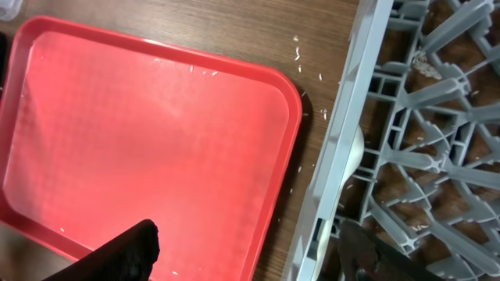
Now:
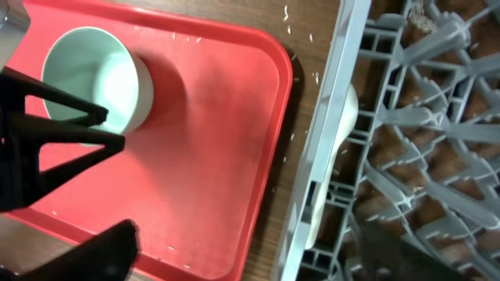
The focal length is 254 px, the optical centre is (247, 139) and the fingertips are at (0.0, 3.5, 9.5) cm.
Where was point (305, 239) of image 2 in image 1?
[311, 274]
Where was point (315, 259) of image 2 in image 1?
out of view
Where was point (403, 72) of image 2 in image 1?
[407, 115]
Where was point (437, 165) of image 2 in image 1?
[441, 206]
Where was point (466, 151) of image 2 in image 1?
[468, 193]
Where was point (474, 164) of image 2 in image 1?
[477, 206]
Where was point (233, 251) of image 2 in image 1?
[236, 279]
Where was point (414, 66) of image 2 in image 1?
[417, 110]
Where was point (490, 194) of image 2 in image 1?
[493, 237]
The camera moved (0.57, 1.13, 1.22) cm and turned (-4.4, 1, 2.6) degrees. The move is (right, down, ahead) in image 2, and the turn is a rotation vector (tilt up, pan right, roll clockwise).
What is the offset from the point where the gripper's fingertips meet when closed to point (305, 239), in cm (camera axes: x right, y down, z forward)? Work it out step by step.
In image 1: (311, 274)
Lens distortion: small
With the camera's turn undone = (311, 274) rotated by (4.4, -1, -2.6) degrees = (309, 247)
Disparity in y = 247 - 239 = 8 px, too small to triangulate
Depth ≈ 14.2 cm
Right of the camera = (x - centre x) * depth / focal length = (305 - 247) * 14.2 / 254 = 3.2 cm
Down from the camera = (y - centre y) * depth / focal length = (239 - 139) * 14.2 / 254 = 5.6 cm
From the fingertips = (right, down, depth) - fingertips = (3.2, 5.6, 14.2) - (0.0, 3.5, 9.5) = (3.2, 2.1, 4.7) cm
Between the fingers? no
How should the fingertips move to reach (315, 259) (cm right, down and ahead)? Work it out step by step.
In image 1: out of view, so can't triangulate
Depth ≈ 25.2 cm
Right of the camera = (x - centre x) * depth / focal length = (315 - 247) * 25.2 / 254 = 6.7 cm
Down from the camera = (y - centre y) * depth / focal length = (259 - 139) * 25.2 / 254 = 11.9 cm
From the fingertips = (right, down, depth) - fingertips = (6.7, 11.9, 25.2) - (0.0, 3.5, 9.5) = (6.7, 8.4, 15.7) cm
Between the fingers? no
